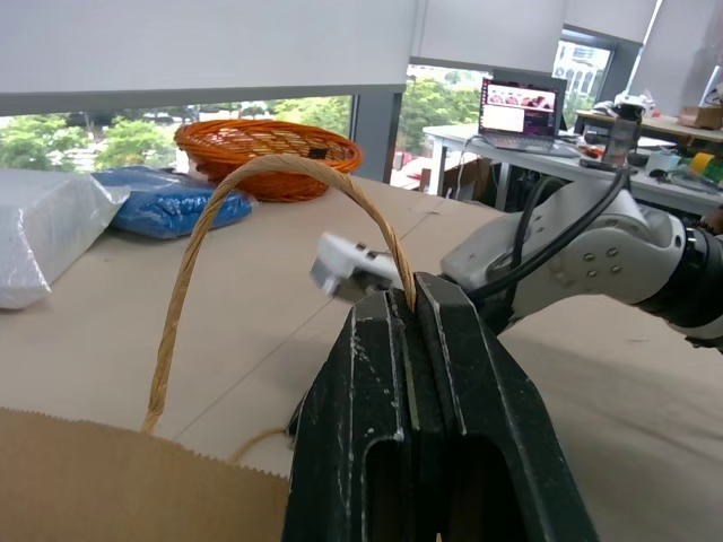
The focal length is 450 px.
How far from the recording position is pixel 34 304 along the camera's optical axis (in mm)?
367

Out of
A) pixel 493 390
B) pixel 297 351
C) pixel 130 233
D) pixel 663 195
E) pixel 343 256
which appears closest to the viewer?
pixel 493 390

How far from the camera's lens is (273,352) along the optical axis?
340 mm

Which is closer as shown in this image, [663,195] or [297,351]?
[297,351]

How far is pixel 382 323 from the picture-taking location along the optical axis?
0.074 metres

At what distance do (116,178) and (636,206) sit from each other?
0.504 meters

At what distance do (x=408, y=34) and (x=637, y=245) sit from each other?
1.350m

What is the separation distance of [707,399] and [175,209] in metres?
0.512

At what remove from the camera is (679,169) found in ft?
4.063

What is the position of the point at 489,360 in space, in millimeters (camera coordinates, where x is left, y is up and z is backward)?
(-19, -13, -66)

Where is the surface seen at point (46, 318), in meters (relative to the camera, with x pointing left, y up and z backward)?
(0.251, -0.036, -0.351)

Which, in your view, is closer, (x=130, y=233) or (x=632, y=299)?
(x=632, y=299)

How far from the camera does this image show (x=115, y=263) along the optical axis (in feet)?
1.452

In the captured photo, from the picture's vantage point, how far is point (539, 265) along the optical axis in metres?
0.217

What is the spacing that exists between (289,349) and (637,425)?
0.255 meters

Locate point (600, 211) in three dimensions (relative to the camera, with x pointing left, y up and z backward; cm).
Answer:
(-11.4, 3.0, -21.1)

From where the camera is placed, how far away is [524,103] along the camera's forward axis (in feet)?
4.946

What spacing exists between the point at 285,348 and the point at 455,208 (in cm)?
42.6

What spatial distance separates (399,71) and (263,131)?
81.3cm

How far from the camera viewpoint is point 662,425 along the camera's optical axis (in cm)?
31.0

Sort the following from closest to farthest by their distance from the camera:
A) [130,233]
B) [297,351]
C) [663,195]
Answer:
[297,351] → [130,233] → [663,195]

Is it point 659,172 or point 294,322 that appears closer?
point 294,322

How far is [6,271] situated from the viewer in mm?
346
